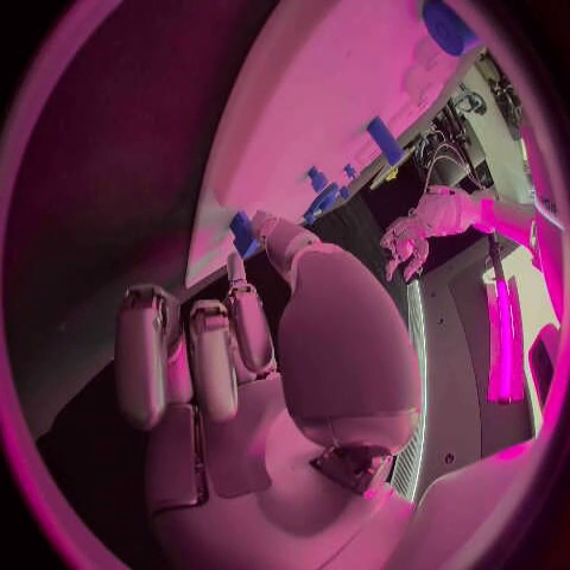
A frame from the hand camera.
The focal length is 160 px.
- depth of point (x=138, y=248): 7.0 centimetres.
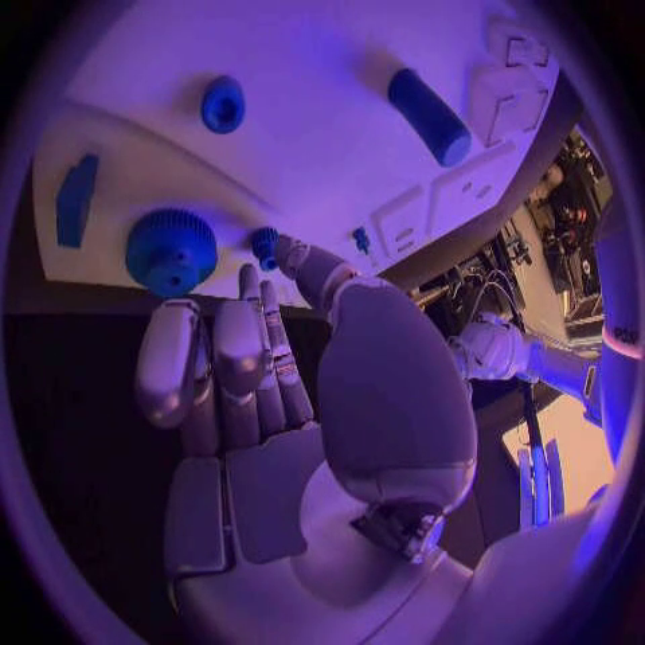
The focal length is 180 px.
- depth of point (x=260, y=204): 10.4 centimetres.
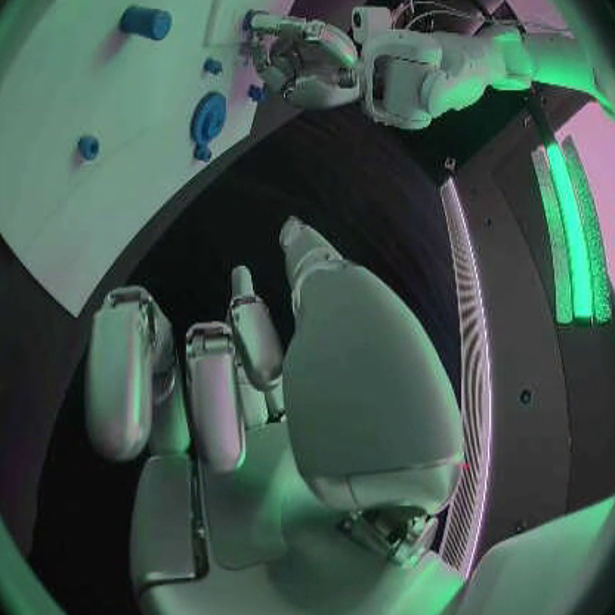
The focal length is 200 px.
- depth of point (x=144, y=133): 12.4 centimetres.
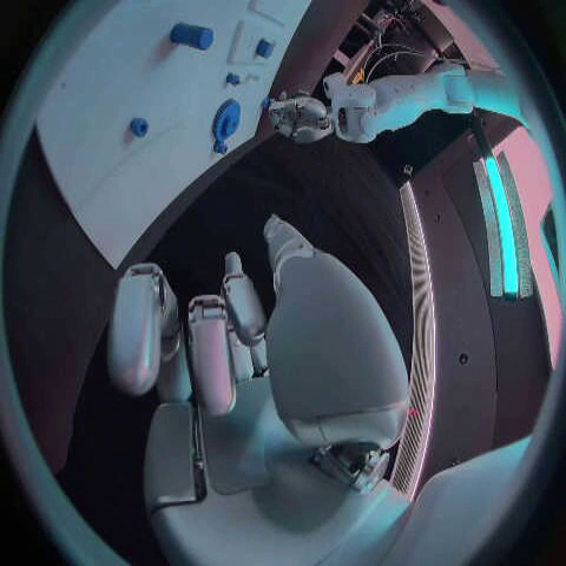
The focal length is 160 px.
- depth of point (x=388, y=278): 112.2 centimetres.
